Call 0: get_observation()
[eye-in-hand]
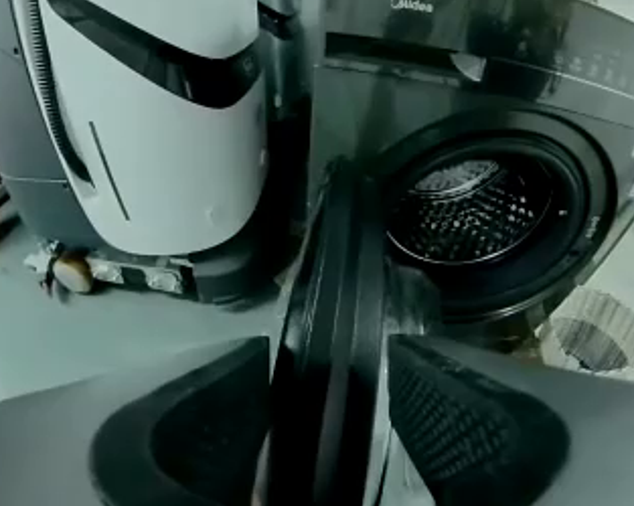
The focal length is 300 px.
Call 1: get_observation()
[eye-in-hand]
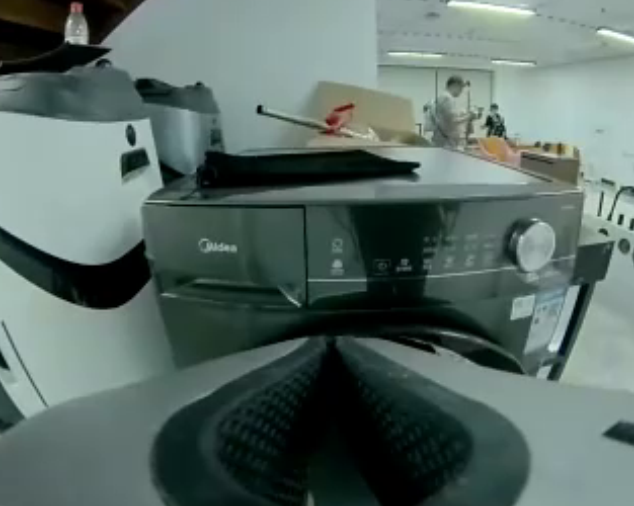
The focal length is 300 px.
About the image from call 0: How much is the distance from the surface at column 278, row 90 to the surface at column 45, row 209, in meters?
0.95 metres
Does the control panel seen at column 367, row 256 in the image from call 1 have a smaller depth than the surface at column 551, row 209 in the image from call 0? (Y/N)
Y
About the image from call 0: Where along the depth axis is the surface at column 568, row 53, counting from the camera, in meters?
0.26 metres
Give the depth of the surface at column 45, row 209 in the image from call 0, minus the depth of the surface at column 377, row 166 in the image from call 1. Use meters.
0.17 metres
